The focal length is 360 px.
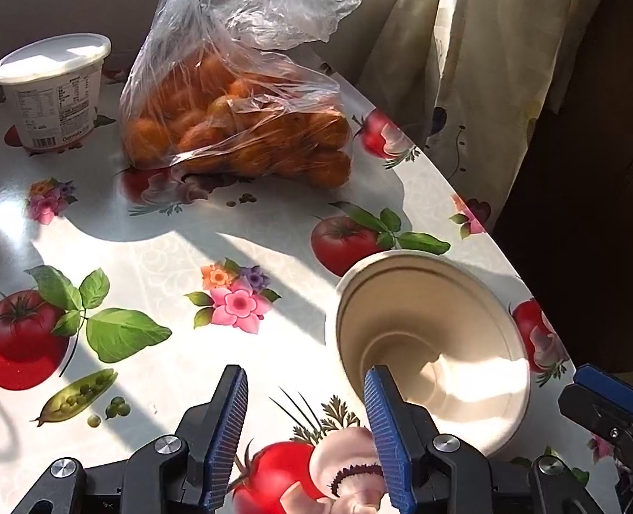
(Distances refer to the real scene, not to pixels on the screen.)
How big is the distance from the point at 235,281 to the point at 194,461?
17.0cm

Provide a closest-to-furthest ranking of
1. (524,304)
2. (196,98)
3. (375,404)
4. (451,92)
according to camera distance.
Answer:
(375,404) < (196,98) < (524,304) < (451,92)

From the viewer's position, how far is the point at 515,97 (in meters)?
0.401

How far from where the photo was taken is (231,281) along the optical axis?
0.764ft

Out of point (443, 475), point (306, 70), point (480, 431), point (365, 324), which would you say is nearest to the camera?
point (443, 475)

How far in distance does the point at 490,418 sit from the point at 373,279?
0.358ft

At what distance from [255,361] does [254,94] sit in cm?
21.2

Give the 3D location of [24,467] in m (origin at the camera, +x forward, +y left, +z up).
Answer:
(0.117, 0.153, -0.107)

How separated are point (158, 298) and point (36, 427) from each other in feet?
0.367

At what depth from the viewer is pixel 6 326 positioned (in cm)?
15.9

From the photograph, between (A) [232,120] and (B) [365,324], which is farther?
(A) [232,120]

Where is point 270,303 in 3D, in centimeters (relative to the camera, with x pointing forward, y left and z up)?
(23.0, 3.0, -3.0)

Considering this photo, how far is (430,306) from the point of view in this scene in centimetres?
23.3

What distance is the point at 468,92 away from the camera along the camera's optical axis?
0.418 meters

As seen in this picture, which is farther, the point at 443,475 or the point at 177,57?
the point at 177,57

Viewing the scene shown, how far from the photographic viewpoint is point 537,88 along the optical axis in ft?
1.261

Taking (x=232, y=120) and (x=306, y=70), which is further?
(x=306, y=70)

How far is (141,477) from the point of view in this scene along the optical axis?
0.061 metres

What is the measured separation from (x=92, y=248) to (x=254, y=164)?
0.144 meters

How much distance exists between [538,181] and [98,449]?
3.301 ft

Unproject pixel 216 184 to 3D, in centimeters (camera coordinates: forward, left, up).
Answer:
(29.1, 8.3, 6.2)

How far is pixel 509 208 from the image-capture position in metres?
0.890

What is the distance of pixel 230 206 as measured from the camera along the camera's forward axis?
278 mm
